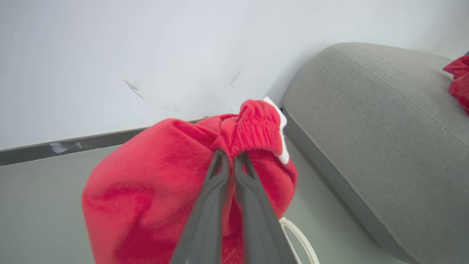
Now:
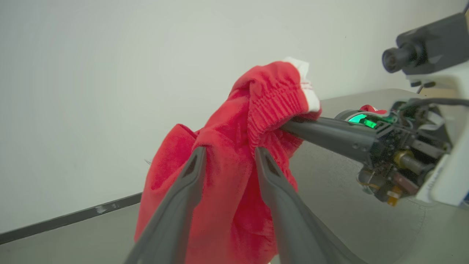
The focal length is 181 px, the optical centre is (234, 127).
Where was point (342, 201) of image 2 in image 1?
[414, 184]
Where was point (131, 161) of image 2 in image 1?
[103, 81]
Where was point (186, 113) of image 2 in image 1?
[200, 12]
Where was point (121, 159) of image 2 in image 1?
[84, 74]
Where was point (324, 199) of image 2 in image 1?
[382, 176]
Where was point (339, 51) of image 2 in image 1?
out of view
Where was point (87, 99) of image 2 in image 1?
out of view
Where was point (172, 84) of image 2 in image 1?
out of view
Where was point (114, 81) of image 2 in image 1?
out of view
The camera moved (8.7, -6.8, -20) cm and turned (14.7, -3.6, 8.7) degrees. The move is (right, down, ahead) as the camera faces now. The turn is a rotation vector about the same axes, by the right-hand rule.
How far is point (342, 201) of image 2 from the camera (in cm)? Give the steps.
Match in image 1: (414, 184)
Lens distortion: too large to triangulate
Depth by eye ≈ 46.5 cm
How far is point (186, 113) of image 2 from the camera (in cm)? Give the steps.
Match in image 1: (200, 12)
Lens distortion: small
With the camera's turn undone = (200, 12) rotated by (-14.7, 3.6, -8.7) degrees = (203, 74)
Disparity in y = 74 − 113 = -39 px
Pixels from centre = 74 − 127 = -53 px
Depth = (focal length × move down − pixels from centre × move ahead) / disparity = (181 × (-6.8) − (-53) × (-20)) / (-39) = (-1230.8 − 1060) / (-39) = -2290.8 / (-39) = 58.7 cm
